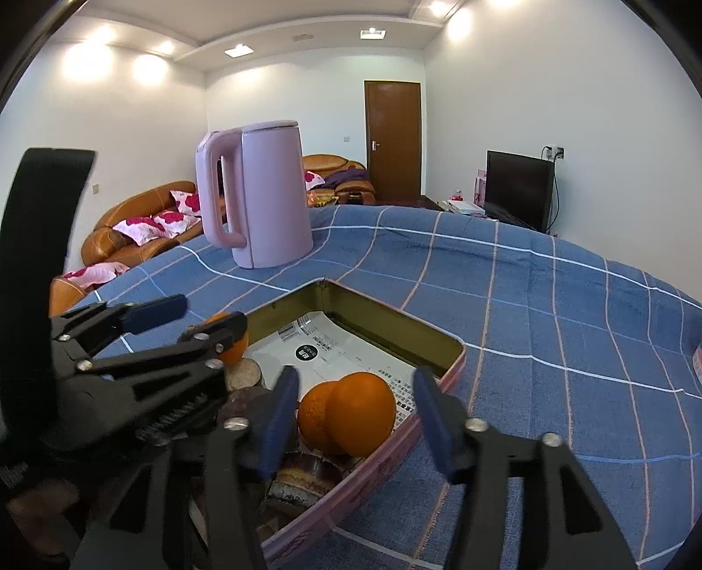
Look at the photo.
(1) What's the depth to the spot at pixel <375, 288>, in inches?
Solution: The camera is 12.5 inches from the spot at pixel <375, 288>.
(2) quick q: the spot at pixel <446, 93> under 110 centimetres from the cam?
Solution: No
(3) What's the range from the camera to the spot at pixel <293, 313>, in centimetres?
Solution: Roughly 24.1 centimetres.
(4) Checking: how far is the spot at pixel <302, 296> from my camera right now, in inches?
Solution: Approximately 9.4 inches.
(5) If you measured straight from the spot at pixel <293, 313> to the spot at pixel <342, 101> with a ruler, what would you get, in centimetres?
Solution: Just about 429.3 centimetres.
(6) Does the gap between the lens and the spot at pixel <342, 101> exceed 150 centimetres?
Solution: Yes
